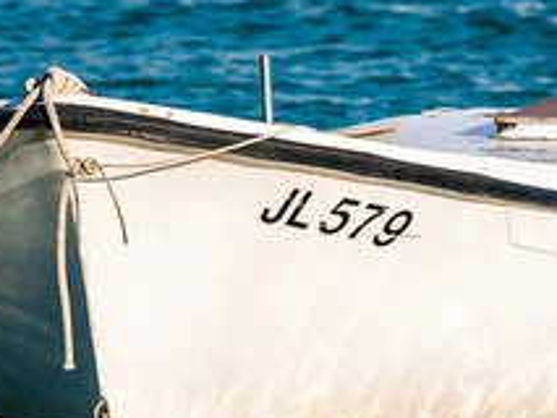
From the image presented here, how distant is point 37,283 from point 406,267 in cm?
150

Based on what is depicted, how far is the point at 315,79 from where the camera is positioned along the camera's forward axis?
41.8m

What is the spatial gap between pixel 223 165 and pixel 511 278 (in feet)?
5.71

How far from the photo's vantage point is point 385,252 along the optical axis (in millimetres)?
20091

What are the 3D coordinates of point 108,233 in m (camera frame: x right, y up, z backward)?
(-0.64, -0.09, -19.23)

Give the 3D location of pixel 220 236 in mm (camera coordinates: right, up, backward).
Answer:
(-221, -105, -19617)

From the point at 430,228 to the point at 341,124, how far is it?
61.7 ft

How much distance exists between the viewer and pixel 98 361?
19644 mm

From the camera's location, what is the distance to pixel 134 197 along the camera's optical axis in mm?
19231

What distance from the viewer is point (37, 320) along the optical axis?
20.1m

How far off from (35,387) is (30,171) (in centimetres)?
188

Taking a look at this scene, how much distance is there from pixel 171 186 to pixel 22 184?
0.56 m

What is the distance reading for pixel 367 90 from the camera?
41.1 m

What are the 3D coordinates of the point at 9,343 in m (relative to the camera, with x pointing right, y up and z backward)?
(-1.08, -0.54, -20.62)

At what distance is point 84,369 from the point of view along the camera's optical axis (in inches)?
784

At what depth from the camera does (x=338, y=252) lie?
20.0 meters

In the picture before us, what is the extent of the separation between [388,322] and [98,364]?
52.0 inches

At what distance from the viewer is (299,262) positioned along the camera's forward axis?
19925 millimetres
